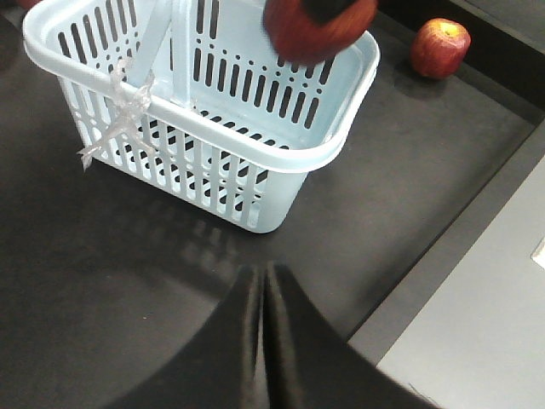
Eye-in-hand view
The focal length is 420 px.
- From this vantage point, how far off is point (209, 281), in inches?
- That's 15.3 in.
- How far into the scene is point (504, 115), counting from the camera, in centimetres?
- Close to 59.3 cm.
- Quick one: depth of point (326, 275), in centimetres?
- 40.9 cm, roughly.
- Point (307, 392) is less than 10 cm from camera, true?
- Yes
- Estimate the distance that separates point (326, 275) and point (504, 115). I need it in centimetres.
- approx 37.9 cm
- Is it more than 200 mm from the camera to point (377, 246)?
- Yes
